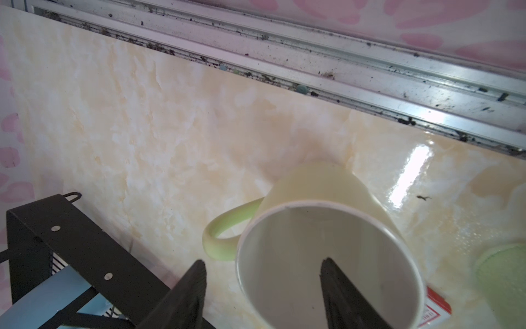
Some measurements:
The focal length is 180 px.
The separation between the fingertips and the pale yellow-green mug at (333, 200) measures 5.1 centimeters.
